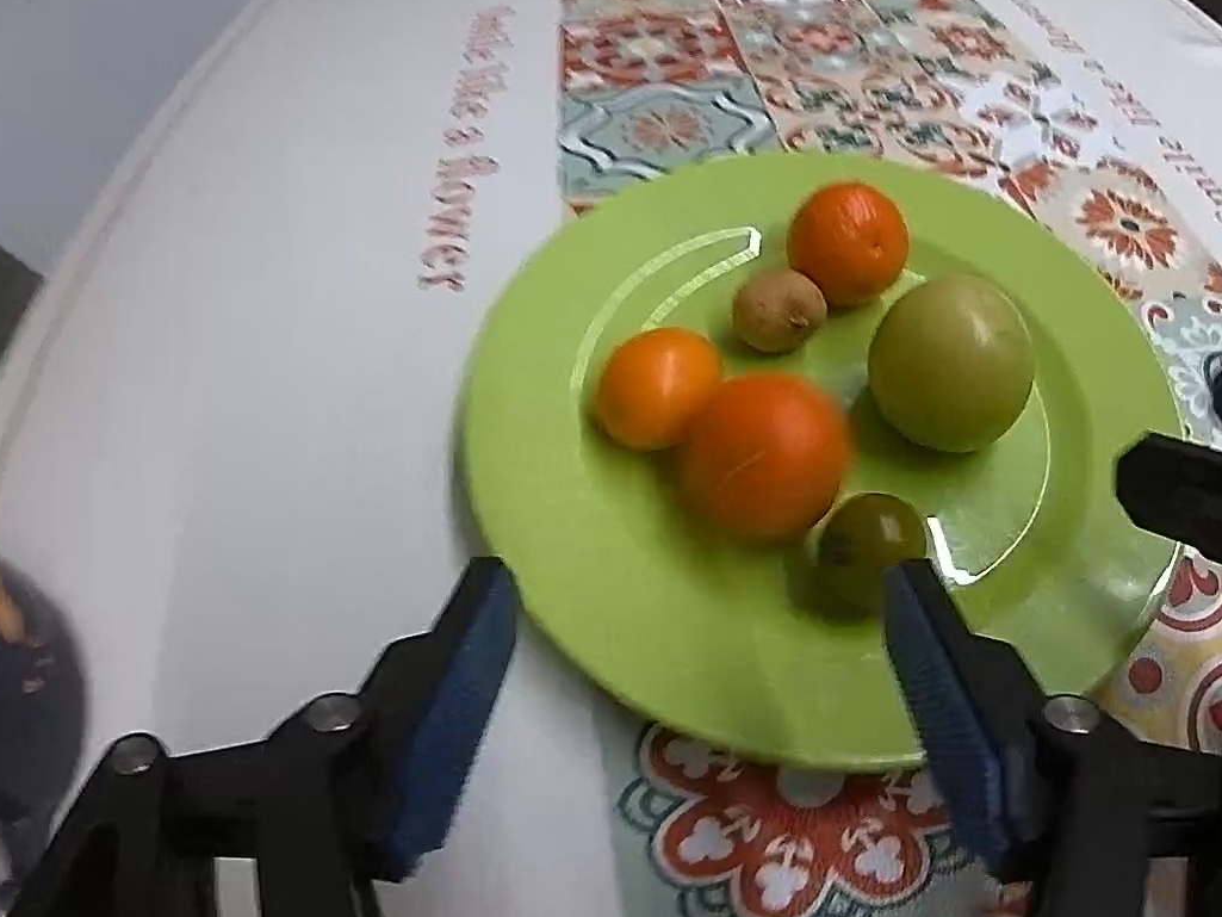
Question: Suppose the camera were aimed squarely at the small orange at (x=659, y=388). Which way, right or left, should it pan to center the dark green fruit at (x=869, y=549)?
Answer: right

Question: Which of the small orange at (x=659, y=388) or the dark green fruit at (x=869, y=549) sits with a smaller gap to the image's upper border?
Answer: the small orange

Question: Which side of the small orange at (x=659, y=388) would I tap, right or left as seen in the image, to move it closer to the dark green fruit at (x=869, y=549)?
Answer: left

